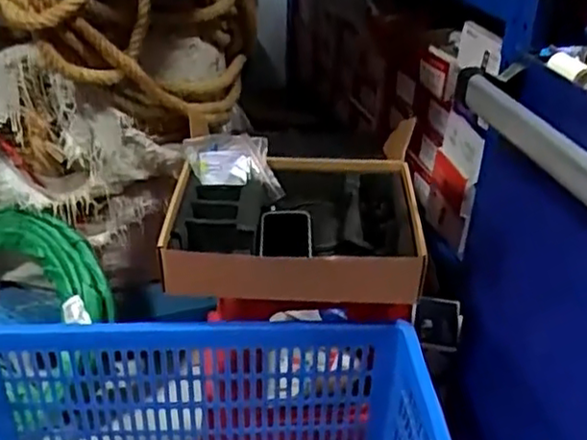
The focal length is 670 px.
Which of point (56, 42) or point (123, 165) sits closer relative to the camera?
point (56, 42)

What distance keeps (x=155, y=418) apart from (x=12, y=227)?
493 millimetres

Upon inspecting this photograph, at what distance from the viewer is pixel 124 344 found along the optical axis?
0.997 meters

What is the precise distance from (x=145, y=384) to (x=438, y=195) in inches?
33.59

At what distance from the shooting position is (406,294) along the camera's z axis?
93.9 centimetres

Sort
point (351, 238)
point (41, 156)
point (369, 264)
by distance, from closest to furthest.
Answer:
point (369, 264)
point (351, 238)
point (41, 156)

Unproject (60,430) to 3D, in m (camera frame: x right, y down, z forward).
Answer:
(-0.385, 0.348, 1.106)

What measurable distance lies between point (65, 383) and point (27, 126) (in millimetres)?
472

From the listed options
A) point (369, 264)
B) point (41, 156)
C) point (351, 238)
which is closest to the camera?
point (369, 264)

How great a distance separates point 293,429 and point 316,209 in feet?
1.216

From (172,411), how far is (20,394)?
0.776 feet

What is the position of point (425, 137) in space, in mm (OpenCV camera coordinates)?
(332, -207, 1691)

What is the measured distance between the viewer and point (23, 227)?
128.7 cm

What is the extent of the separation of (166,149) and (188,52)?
0.680ft

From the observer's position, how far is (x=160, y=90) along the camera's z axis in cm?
123.0

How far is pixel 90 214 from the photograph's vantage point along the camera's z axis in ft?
4.344

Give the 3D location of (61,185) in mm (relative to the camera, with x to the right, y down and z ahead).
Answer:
(-450, -66, 1297)

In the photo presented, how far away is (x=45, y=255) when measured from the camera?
1263mm

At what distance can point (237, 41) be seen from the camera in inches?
54.74

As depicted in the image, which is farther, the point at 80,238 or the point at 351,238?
the point at 80,238

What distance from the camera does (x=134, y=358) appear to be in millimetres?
1018

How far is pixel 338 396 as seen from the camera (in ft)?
3.612
